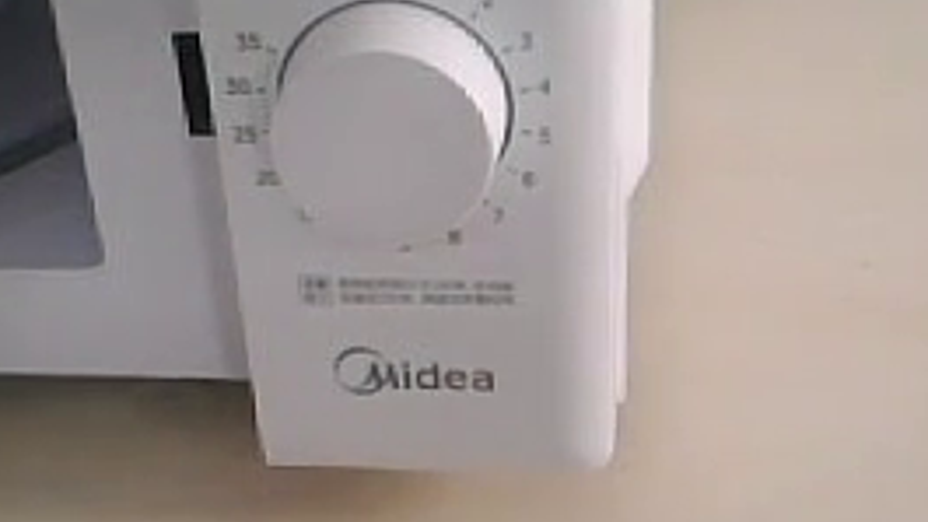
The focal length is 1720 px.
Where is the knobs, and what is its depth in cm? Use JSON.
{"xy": [386, 127], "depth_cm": 32.0}
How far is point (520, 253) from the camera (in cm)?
34.9
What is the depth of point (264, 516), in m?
0.410
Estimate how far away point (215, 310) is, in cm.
39.2
